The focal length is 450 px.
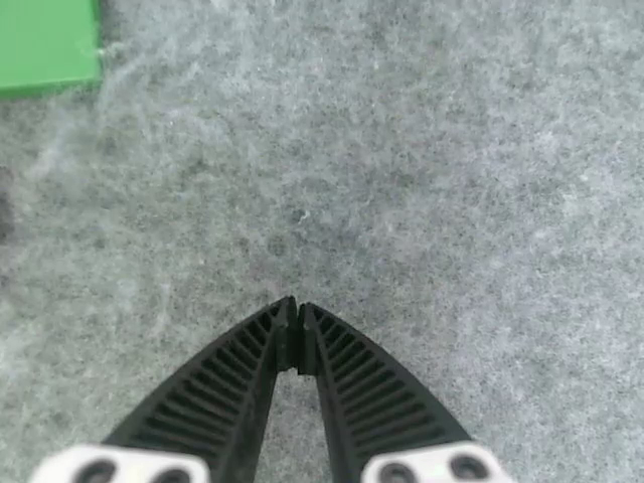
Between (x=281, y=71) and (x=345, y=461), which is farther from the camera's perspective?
(x=281, y=71)

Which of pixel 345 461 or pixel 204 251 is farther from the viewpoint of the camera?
pixel 204 251

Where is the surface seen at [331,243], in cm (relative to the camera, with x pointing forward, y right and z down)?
(14.1, 0.0, 0.0)

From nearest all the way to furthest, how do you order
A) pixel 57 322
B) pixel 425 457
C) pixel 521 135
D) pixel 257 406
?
pixel 425 457
pixel 257 406
pixel 57 322
pixel 521 135

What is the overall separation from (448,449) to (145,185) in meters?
0.107

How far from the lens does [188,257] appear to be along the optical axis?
13.4cm

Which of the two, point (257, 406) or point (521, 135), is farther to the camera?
point (521, 135)

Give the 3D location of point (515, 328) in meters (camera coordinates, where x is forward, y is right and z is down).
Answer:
(0.148, 0.060, 0.028)

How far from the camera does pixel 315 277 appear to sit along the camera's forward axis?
14.0cm

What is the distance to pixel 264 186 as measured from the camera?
0.139m

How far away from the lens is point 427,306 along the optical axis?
144 millimetres

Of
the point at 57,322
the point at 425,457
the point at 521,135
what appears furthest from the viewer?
the point at 521,135

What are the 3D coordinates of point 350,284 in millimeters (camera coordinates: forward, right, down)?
(141, 6, 13)

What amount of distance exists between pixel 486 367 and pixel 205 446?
0.322 ft

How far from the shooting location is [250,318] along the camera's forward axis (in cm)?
11.5

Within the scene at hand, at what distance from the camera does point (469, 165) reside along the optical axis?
149 mm

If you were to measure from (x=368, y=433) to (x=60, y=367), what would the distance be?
9.5 cm

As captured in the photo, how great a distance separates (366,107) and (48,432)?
0.133m

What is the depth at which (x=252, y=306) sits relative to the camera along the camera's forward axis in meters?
0.136

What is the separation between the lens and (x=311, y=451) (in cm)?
13.5

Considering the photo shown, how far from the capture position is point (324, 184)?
0.142m

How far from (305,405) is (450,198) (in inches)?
3.11

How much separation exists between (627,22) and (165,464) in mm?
195
